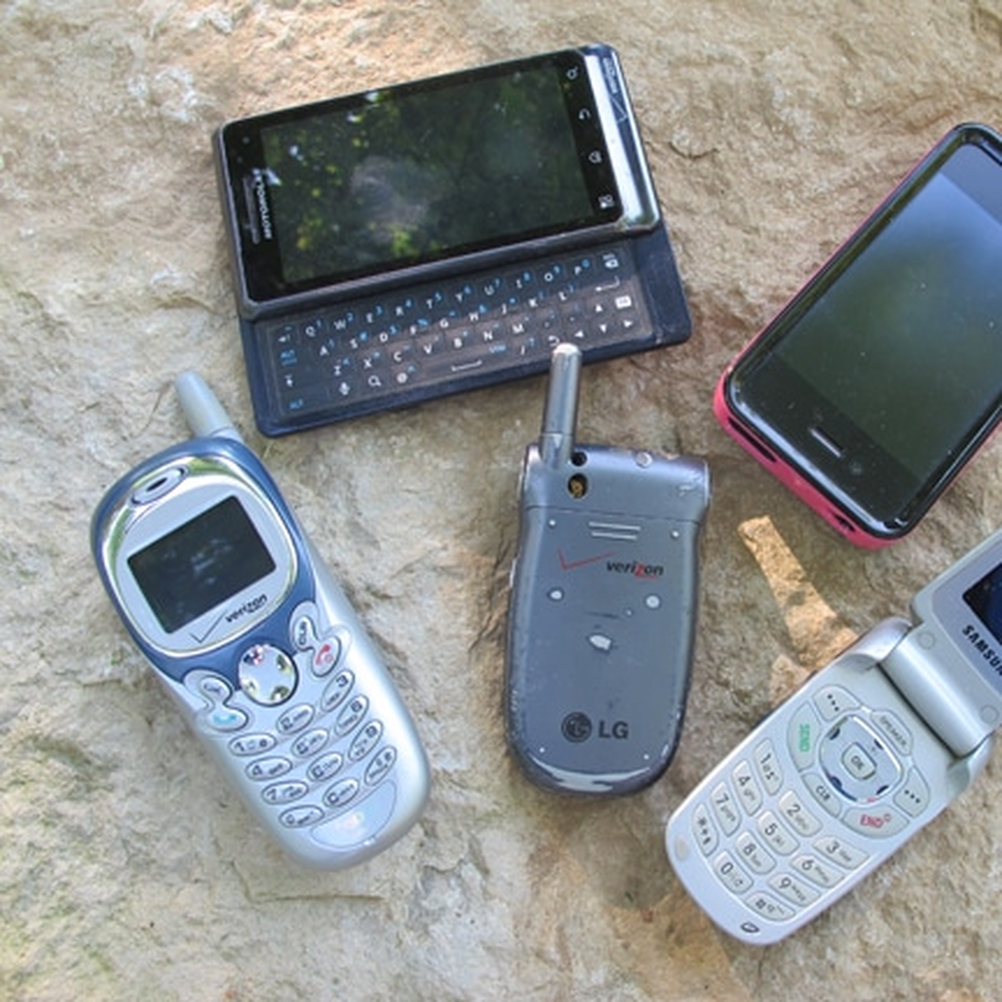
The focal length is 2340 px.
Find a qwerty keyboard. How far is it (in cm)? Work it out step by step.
Position in the image: (453, 335)
Edges: (253, 381), (676, 284)
Apparent size = sqrt((676 - 253)^2 + (381 - 284)^2) = 434 px
Actual size: about 11.7 cm
Distance from the camera = focal length * actual size / apparent size = 2340 * 11.7 / 434 = 63.1 cm
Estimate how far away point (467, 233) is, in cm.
63.3
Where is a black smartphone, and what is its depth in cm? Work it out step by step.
Position in the image: (444, 235)
Edges: (240, 286), (652, 184)
Apparent size = sqrt((652 - 240)^2 + (286 - 184)^2) = 424 px
Actual size: about 11.5 cm
Distance from the camera = focal length * actual size / apparent size = 2340 * 11.5 / 424 = 63.5 cm
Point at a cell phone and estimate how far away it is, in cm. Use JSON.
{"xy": [935, 696], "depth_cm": 60.9}
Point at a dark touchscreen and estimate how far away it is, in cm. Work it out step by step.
Position in the image: (420, 175)
Edges: (240, 212), (601, 138)
Apparent size = sqrt((601 - 240)^2 + (212 - 138)^2) = 369 px
Actual size: about 10.0 cm
Distance from the camera = focal length * actual size / apparent size = 2340 * 10.0 / 369 = 63.4 cm
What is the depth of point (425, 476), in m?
0.631
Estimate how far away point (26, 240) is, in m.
0.636
